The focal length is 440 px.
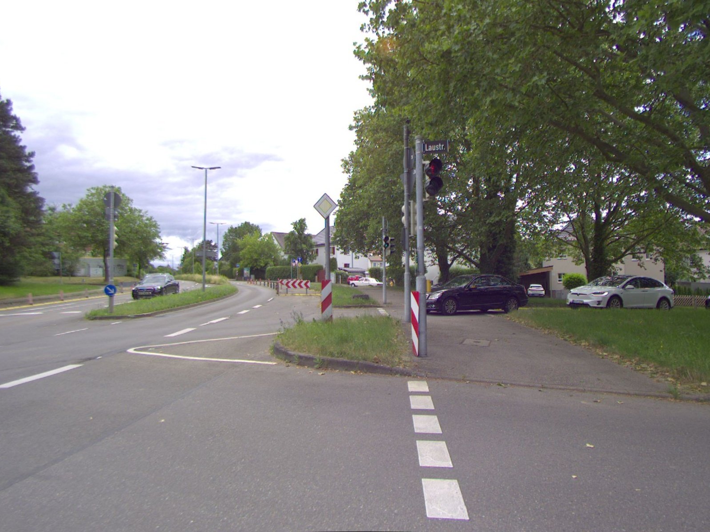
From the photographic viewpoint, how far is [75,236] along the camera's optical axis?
188 feet

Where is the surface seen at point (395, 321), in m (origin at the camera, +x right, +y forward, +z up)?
(0.96, 10.28, -1.25)

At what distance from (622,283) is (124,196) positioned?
6377 cm

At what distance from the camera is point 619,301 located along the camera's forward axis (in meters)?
15.4

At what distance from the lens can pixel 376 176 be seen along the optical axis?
2407 cm

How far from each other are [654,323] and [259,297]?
61.9 feet

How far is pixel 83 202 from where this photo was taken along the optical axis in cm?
6096

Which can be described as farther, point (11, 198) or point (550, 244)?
point (550, 244)

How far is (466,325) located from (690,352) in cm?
450

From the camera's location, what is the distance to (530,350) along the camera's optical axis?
7273 mm

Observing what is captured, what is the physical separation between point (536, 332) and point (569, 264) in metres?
48.6

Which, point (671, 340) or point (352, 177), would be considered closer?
point (671, 340)

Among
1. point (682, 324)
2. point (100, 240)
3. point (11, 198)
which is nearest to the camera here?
point (682, 324)

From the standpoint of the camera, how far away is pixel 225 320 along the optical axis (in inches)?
514

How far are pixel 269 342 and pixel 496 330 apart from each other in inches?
190

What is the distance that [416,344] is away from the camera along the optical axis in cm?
694

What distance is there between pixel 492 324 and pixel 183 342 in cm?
705

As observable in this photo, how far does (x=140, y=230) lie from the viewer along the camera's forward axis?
202 ft

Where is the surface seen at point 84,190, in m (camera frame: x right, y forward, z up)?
(-38.07, 62.54, 10.15)

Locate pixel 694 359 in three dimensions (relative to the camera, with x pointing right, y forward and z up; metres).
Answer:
(4.75, 6.00, -1.26)

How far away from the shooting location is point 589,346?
7853 millimetres

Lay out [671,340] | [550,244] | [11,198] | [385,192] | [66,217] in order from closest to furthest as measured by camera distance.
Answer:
[671,340]
[385,192]
[11,198]
[550,244]
[66,217]

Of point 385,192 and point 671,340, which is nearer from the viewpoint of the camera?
point 671,340
